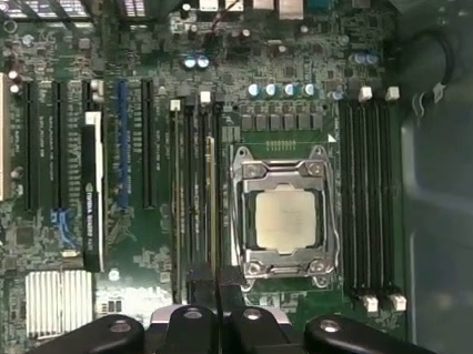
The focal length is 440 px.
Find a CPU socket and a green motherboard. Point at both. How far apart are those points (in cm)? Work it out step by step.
CPU socket: pixel (284, 232), depth ~ 31.0 cm
Green motherboard: pixel (189, 93), depth ~ 31.0 cm
Difference across the image ~ 11.9 cm
Depth difference = 31.0 - 31.0 = 0.0 cm
Distance = sqrt(difference across the image**2 + depth difference**2) = sqrt(11.9**2 + 0.0**2) = 11.9 cm
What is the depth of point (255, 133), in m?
0.318
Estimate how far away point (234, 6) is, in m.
0.306
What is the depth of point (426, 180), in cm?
30.5
